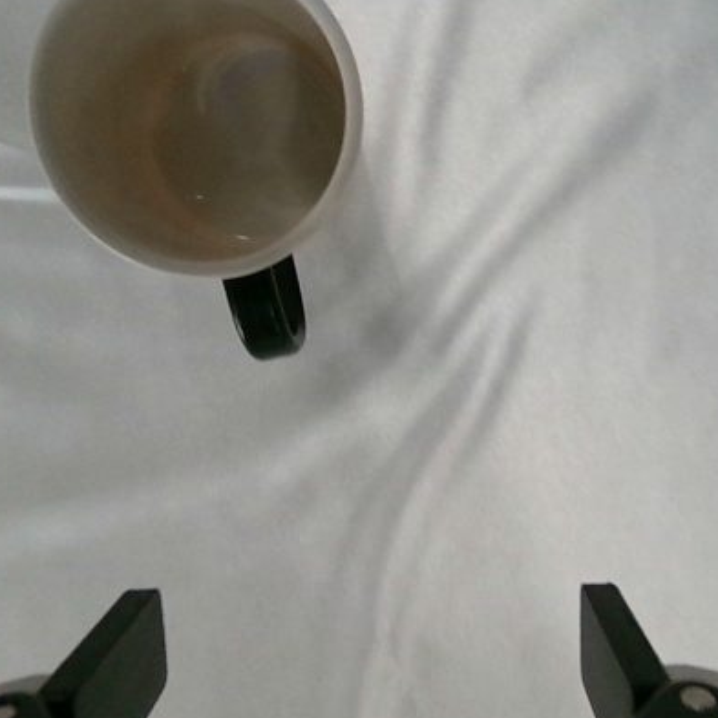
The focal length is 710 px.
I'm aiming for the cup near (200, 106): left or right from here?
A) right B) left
B)
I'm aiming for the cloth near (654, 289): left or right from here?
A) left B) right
B)
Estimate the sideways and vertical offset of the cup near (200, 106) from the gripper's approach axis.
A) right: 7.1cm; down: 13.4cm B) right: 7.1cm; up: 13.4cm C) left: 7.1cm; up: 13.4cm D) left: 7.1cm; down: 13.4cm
C)
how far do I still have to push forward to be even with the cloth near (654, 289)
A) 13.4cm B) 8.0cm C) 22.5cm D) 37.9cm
A)
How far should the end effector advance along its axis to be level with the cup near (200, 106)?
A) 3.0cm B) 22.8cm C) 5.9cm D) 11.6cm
D)
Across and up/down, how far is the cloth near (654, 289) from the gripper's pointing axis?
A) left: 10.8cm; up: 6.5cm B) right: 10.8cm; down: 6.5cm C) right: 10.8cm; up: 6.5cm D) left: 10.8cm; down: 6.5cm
C)
